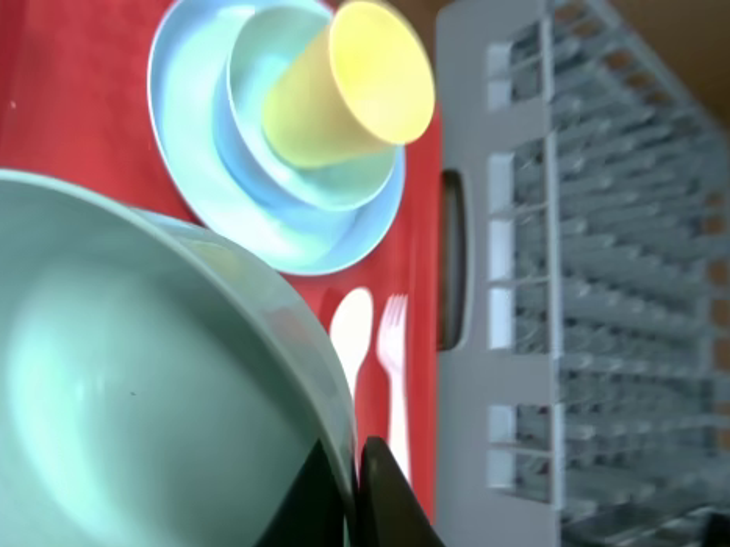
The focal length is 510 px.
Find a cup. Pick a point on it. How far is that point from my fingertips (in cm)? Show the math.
Where the fingertips would meet: at (351, 462), depth ≈ 9.5 cm
Cup: at (371, 119), depth ≈ 27.4 cm
Ahead = object depth - fingertip depth = 27.4 - 9.5 = 17.9 cm
Right of the fingertips ≈ 0.9 cm
Down from the fingertips ≈ -12.2 cm
Total distance = sqrt(ahead^2 + right^2 + down^2) = sqrt(17.9^2 + 0.9^2 + (-12.2)^2) = 21.7 cm
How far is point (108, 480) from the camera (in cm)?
13.8
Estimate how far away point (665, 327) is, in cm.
62.3
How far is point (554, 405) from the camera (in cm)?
32.8
